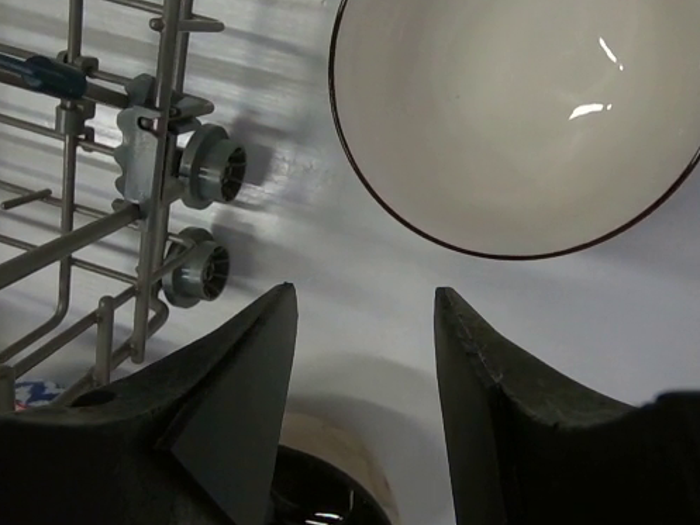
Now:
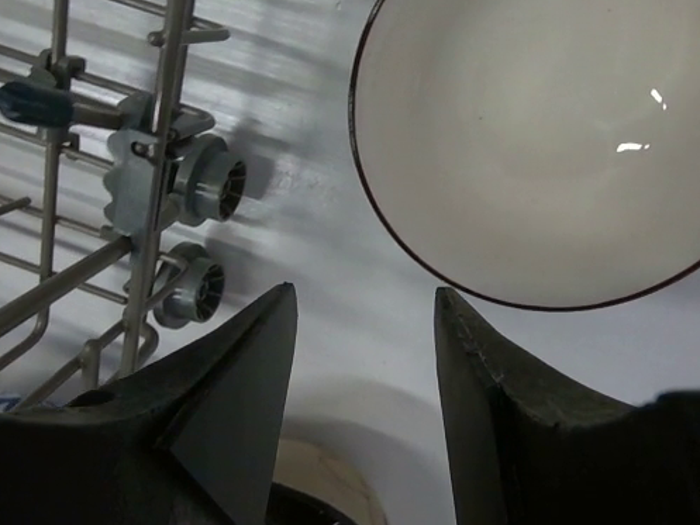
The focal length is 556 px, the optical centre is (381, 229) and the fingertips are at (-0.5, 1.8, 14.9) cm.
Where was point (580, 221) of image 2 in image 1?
[554, 182]
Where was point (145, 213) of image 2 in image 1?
[151, 181]
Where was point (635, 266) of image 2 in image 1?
[601, 213]
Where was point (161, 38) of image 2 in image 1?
[161, 23]
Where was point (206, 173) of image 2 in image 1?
[208, 158]
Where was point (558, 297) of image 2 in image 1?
[532, 246]
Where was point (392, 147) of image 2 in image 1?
[373, 122]
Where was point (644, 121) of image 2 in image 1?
[604, 83]
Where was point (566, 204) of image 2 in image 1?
[540, 168]
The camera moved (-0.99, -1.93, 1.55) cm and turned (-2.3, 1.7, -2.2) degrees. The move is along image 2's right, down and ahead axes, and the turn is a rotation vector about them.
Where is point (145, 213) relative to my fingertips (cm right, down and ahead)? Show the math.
Match in image 1: (151, 181)
Lens distortion: small
With the camera's turn undone = (151, 181) rotated by (2.3, -1.7, 2.2) degrees = (133, 148)
Shift in y = 148 - 213 = -65 px
Pixels from centre = 148 - 229 = -81 px
Depth = (focal length * move down - pixels from centre * move ahead) / shift = (556 * (-1.93) - (-81) * 1.55) / (-65) = (-1073.08 - (-125.55)) / (-65) = -947.53 / (-65) = 14.6 cm
Right of the camera = (x - centre x) * depth / focal length = (145 - 381) * 14.6 / 556 = -6.2 cm
Down from the camera = (y - centre y) * depth / focal length = (213 - 229) * 14.6 / 556 = -0.4 cm
From the fingertips = (right, down, depth) - fingertips = (-6.2, -0.4, 14.6) - (-0.5, 1.8, 14.9) = (-5.7, -2.2, -0.3) cm
If I closed now, would that point be between the fingertips? no
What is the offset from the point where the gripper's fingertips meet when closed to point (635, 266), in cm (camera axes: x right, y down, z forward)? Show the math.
Match in image 1: (601, 213)
Lens distortion: small
With the camera's turn undone = (601, 213) rotated by (2.3, -1.7, 2.2) degrees = (583, 199)
Shift in y = 199 - 266 = -67 px
Pixels from centre = 199 - 229 = -30 px
Depth = (focal length * move down - pixels from centre * move ahead) / shift = (556 * (-1.93) - (-30) * 1.55) / (-67) = (-1073.08 - (-46.5)) / (-67) = -1026.58 / (-67) = 15.3 cm
Right of the camera = (x - centre x) * depth / focal length = (635 - 381) * 15.3 / 556 = 7.0 cm
Down from the camera = (y - centre y) * depth / focal length = (266 - 229) * 15.3 / 556 = 1.0 cm
From the fingertips = (right, down, depth) - fingertips = (7.0, 1.0, 15.3) - (-0.5, 1.8, 14.9) = (7.5, -0.8, 0.4) cm
If I closed now, would that point be between the fingertips? no
